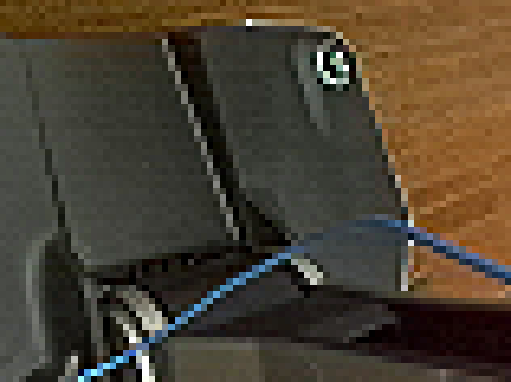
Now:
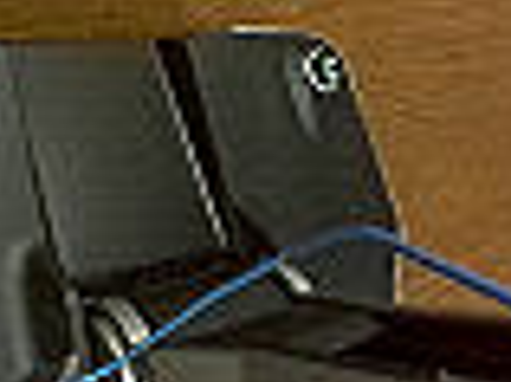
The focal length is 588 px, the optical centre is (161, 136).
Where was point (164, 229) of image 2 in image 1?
[177, 222]
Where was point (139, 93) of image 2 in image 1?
[151, 87]
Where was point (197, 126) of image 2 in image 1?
[209, 121]
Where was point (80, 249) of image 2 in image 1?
[94, 241]
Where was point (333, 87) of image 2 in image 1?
[344, 80]
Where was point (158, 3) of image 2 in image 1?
out of view
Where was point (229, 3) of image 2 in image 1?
out of view
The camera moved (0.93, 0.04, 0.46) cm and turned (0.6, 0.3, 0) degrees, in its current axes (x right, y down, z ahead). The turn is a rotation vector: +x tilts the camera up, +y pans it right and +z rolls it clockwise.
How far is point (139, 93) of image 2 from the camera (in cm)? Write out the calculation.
In image 1: (151, 87)
Lens distortion: small
With the camera's turn undone = (151, 87) rotated by (-0.6, -0.3, 0) degrees = (148, 93)
Parallax in x = 148 - 139 = 9 px, too small to triangulate
Depth ≈ 62.0 cm
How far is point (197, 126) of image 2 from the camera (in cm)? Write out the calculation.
In image 1: (209, 121)
Lens distortion: small
With the camera's turn undone = (209, 121) rotated by (-0.6, -0.3, 0) degrees = (206, 127)
Parallax in x = 206 - 197 = 9 px, too small to triangulate
Depth ≈ 61.1 cm
